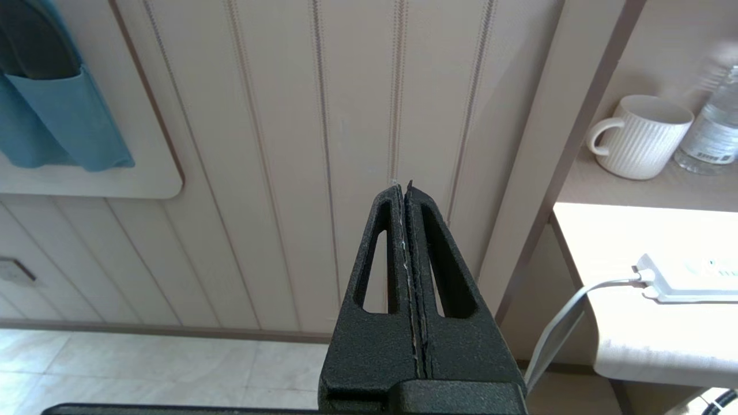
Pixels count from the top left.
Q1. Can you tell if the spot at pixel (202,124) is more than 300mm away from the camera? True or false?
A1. True

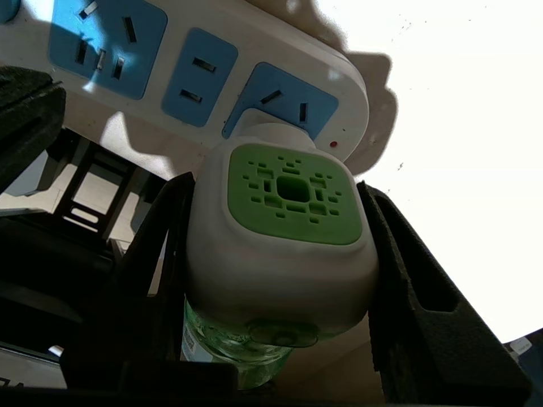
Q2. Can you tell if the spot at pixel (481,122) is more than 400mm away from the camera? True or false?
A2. False

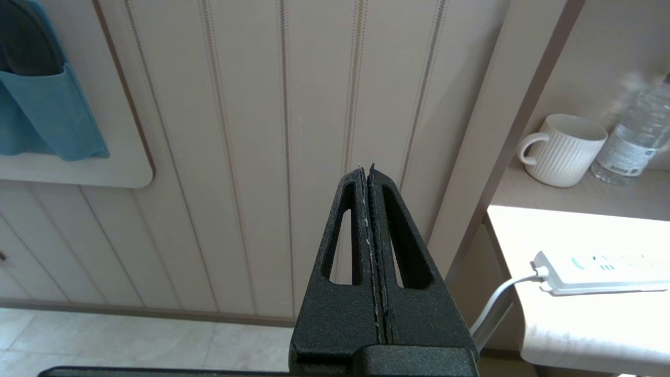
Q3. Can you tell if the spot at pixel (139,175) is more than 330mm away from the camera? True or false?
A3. True

